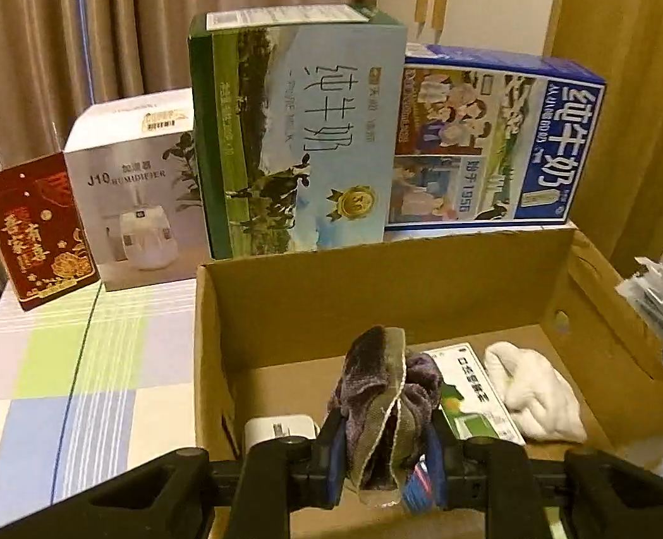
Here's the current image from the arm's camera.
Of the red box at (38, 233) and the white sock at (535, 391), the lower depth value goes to the white sock.
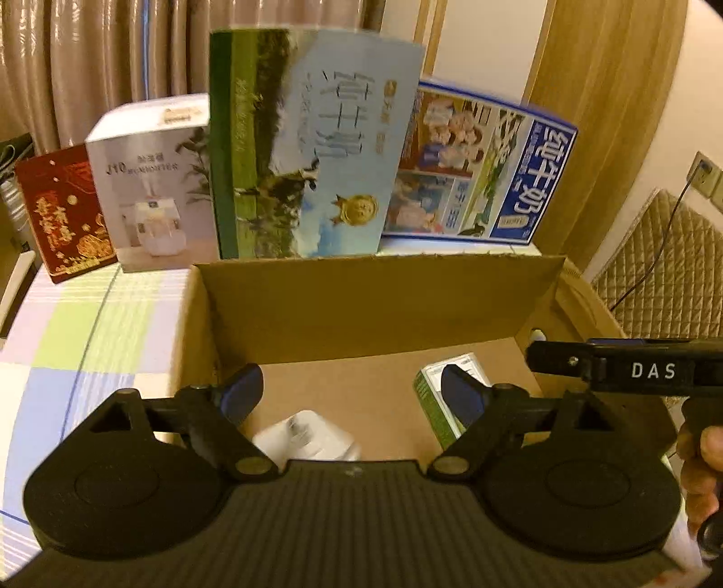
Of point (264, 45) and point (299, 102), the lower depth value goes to point (264, 45).
